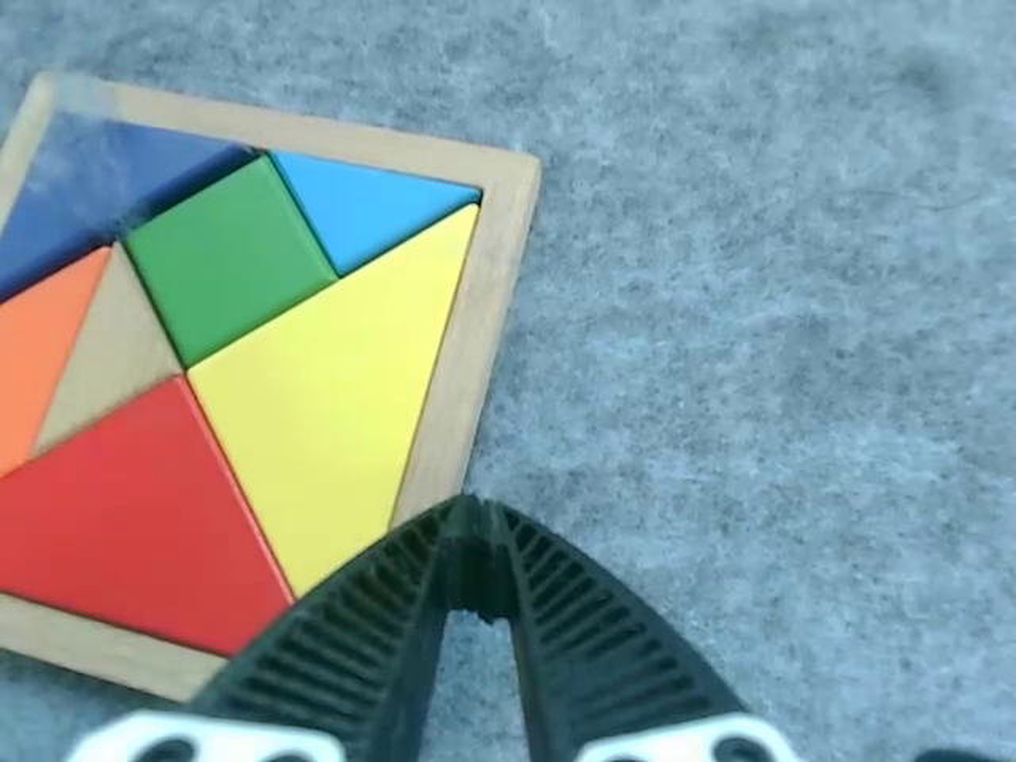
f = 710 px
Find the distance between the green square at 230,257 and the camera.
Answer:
14.7 cm
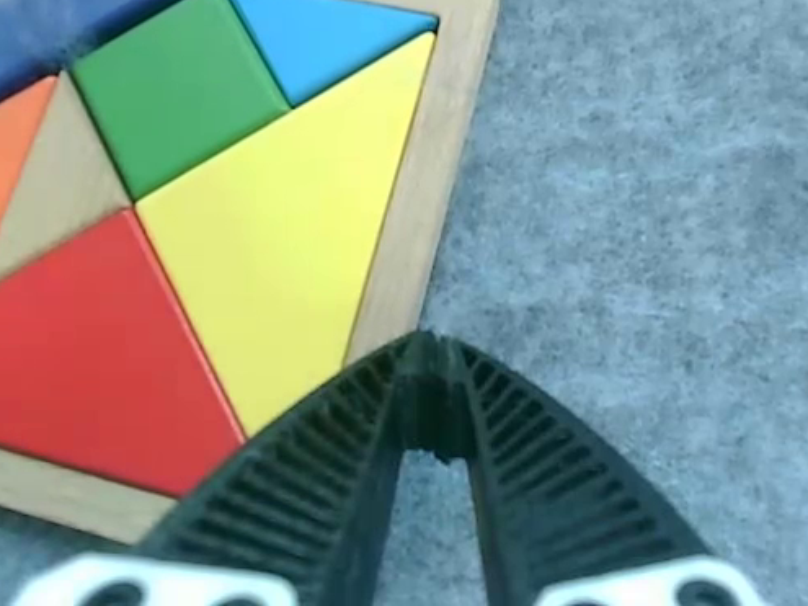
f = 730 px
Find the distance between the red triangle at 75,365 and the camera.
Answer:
13.6 cm
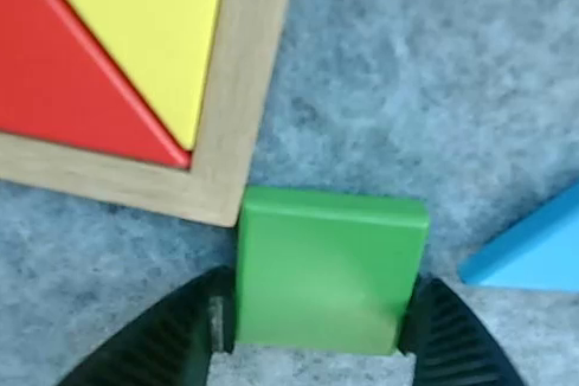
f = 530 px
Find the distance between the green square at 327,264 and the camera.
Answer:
10.4 cm
